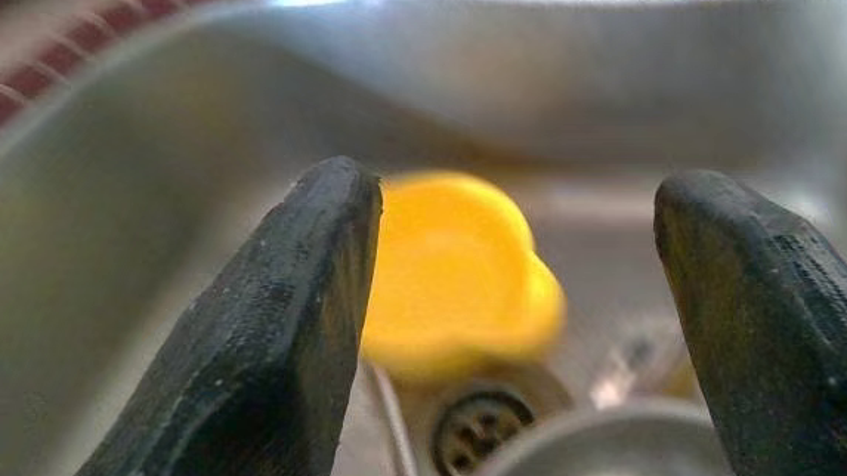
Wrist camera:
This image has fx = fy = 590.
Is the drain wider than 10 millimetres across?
yes
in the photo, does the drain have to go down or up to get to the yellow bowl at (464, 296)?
up
